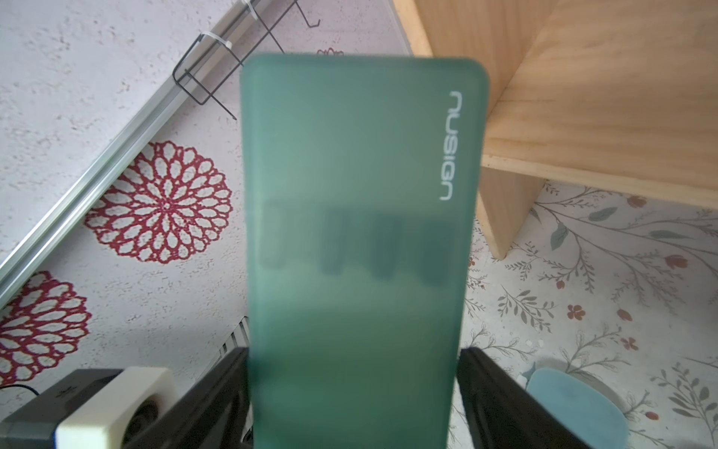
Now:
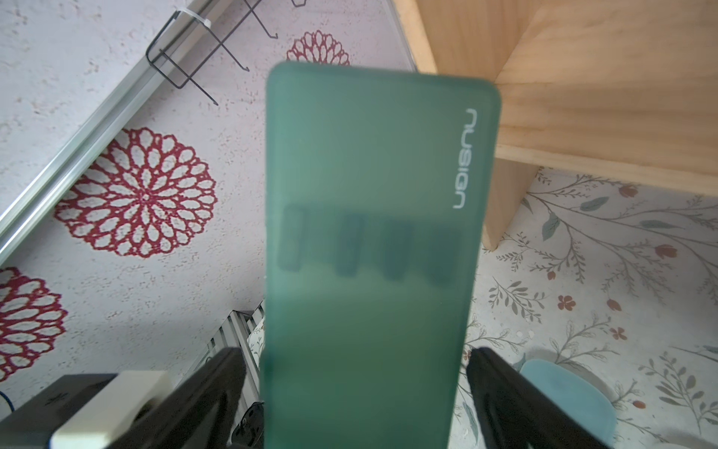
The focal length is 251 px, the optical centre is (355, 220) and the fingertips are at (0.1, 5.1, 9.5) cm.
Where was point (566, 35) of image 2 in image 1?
[568, 55]
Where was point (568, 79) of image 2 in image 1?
[569, 96]
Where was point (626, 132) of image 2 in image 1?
[624, 147]
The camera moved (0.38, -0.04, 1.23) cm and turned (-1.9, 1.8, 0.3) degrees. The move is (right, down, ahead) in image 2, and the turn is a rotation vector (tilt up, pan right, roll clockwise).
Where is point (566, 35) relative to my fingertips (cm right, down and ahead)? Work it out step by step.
Match in image 1: (568, 55)
Lens distortion: small
Corrected for the turn = (568, 55) rotated by (1.9, -1.8, -0.3) degrees = (558, 46)
Disparity in y = 46 - 35 = 11 px
Pixels from centre = 46 - 220 = -174 px
Depth = (focal length · move down - pixels from centre · move ahead) / disparity = (251 · (-0.04) - (-174) · 1.23) / 11 = (-10.04 - (-214.02)) / 11 = 203.98 / 11 = 18.5 cm
Right of the camera ≈ 15.6 cm
Down from the camera ≈ -12.7 cm
Offset = (right, down, depth) - fingertips = (15.6, -12.7, 18.5) - (0.1, 5.1, 9.5) = (15.5, -17.8, 9.0) cm
Would the fingertips close on that exact spot? no
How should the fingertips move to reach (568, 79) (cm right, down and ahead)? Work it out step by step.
Match in image 1: (569, 96)
Lens distortion: small
Corrected for the turn = (569, 96) rotated by (1.9, -1.8, -0.3) degrees = (559, 88)
Disparity in x = 559 - 568 = -9 px, too small to triangulate
Estimated depth ≈ 17.3 cm
Right of the camera ≈ 14.7 cm
Down from the camera ≈ -9.1 cm
Offset = (right, down, depth) - fingertips = (14.7, -9.1, 17.3) - (0.1, 5.1, 9.5) = (14.6, -14.2, 7.8) cm
Would the fingertips close on that exact spot? no
